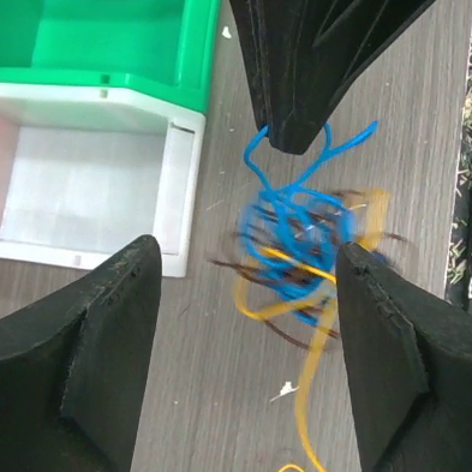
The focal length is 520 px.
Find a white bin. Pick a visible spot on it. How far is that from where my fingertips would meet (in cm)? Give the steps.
Where the fingertips would meet: at (245, 249), depth ≈ 14.9 cm
White bin: at (61, 177), depth ≈ 42.7 cm
Ahead = object depth - fingertip depth = 42.7 - 14.9 = 27.8 cm
Right of the fingertips ≈ -15.6 cm
Down from the fingertips ≈ -2.6 cm
Straight-line distance = √(ahead² + right² + down²) = √(27.8² + (-15.6)² + (-2.6)²) = 32.0 cm
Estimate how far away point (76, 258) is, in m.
0.331
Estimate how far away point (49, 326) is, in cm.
8.4
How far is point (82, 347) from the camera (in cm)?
8.1
